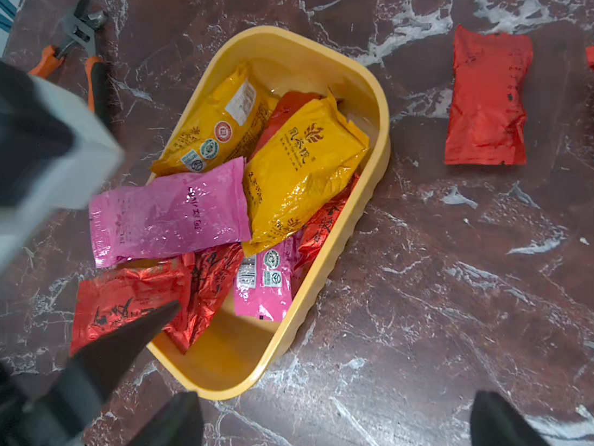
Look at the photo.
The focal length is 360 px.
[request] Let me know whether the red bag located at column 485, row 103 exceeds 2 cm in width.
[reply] Yep.
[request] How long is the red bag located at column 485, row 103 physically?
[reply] 9.2 cm.
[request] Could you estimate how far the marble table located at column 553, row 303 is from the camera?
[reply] 24.5 cm.
